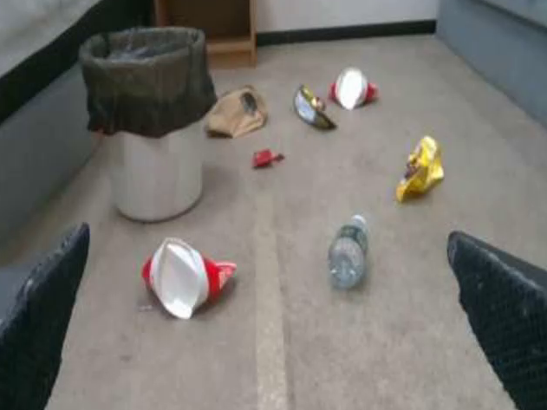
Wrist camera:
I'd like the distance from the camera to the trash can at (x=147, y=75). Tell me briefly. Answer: The depth of the trash can at (x=147, y=75) is 0.761 metres.
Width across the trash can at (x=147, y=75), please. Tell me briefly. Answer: The width across the trash can at (x=147, y=75) works out to 0.205 metres.
